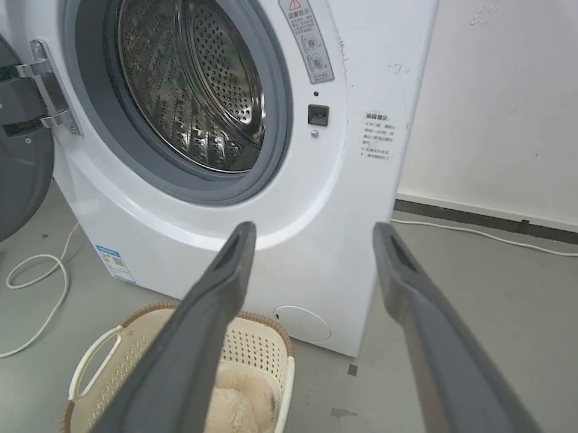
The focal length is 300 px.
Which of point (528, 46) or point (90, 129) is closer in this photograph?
point (90, 129)

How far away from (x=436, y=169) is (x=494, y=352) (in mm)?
480

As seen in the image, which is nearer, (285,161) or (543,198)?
(285,161)

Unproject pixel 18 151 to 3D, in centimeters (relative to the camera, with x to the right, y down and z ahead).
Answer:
(-40.2, -9.6, 44.3)

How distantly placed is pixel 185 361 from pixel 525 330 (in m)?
0.799

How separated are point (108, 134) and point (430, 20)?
0.461 meters

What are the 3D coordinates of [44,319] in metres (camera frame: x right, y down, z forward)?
(-0.563, 0.237, 0.691)

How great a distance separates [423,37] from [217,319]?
262 mm

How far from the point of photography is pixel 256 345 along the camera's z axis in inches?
20.99

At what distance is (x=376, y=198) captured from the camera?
0.331m

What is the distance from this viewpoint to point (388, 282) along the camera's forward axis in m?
0.088

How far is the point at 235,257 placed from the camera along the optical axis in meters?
0.093

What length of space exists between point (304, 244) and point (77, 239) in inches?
32.44

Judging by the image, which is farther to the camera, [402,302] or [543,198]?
[543,198]

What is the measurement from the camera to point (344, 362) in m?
0.583

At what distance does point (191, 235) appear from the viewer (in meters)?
0.529

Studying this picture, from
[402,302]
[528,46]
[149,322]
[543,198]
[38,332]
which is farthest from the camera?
[543,198]

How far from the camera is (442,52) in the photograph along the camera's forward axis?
65.1cm

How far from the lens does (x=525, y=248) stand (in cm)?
79.2

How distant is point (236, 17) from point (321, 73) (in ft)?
0.318

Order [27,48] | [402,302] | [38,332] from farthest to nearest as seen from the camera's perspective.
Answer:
[38,332] → [27,48] → [402,302]

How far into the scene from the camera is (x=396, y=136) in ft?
0.925

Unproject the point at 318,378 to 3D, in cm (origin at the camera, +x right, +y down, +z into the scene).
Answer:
(5.6, 31.0, 56.2)
